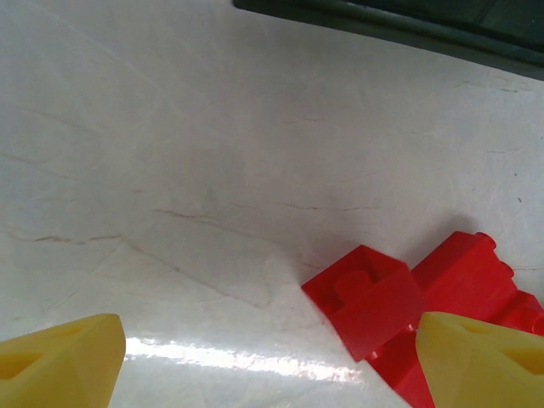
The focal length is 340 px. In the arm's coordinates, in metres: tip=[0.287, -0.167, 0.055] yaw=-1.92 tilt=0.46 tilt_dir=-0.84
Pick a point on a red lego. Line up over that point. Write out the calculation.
Red lego: at (369, 295)
Going straight down, the gripper lands at: (246, 290)
Offset right in the image: about 0.034 m
Offset up in the image: about 0.005 m
Image right, in the arm's axes = (cos(yaw), sin(yaw)) = (cos(-1.92), sin(-1.92)) = (-0.342, -0.940)
Image up, in the arm's axes = (-sin(yaw), cos(yaw)) = (0.940, -0.342)
Move = offset right * image right + offset up * image up = 0.034 * (-0.342, -0.940) + 0.005 * (0.940, -0.342) = (-0.007, -0.034) m
Target = tip + move = (0.287, -0.167) + (-0.007, -0.034) = (0.280, -0.201) m
Length of the move = sqrt((-0.007)^2 + (-0.034)^2) = 0.035 m
Lined up before moving (within 0.02 m)? 0.035 >= 0.02, so no
